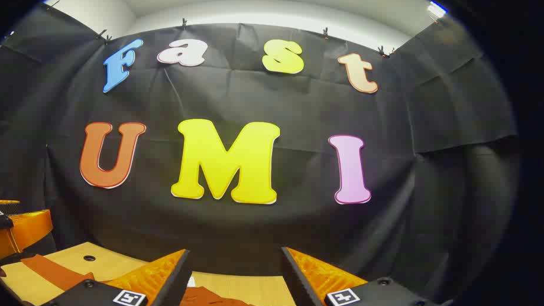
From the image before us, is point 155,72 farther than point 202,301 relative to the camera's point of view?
Yes

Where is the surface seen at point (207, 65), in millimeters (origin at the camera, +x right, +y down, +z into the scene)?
(-266, -454, 734)

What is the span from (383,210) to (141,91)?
3.892 feet

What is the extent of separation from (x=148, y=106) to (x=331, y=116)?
75.9 cm

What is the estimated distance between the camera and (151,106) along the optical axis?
61.6cm

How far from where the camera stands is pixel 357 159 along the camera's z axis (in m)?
0.74

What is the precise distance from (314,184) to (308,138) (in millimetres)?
198

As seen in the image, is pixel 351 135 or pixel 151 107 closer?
pixel 151 107

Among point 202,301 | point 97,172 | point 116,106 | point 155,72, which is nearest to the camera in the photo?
point 202,301

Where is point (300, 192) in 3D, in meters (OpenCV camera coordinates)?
(0.105, 0.155, 0.656)

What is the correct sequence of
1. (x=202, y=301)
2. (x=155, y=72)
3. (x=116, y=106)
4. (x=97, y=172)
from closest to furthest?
(x=202, y=301) → (x=97, y=172) → (x=116, y=106) → (x=155, y=72)

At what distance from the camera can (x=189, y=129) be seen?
0.63 m

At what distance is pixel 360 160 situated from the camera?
2.428 feet

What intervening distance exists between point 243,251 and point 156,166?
1.543ft

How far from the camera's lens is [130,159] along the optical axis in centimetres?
55.1

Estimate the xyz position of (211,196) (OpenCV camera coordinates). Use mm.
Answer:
(-200, 165, 597)

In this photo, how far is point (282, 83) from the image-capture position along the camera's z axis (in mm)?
797

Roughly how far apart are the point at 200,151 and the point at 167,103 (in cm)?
26.9

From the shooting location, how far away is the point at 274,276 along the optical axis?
1.988 ft

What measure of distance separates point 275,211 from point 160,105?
0.62 metres

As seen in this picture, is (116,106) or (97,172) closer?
(97,172)

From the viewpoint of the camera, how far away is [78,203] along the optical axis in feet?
1.52

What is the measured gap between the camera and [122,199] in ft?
1.69
